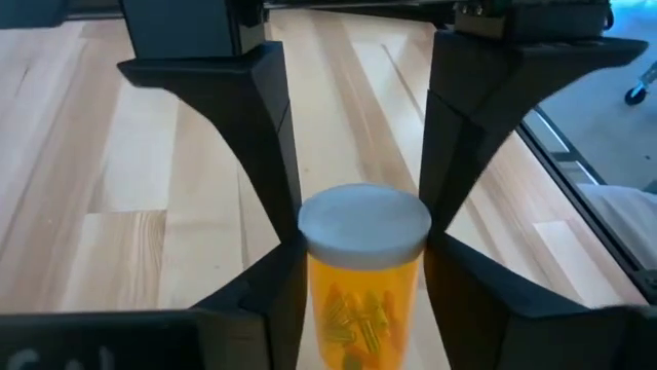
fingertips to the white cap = 0.009 m.
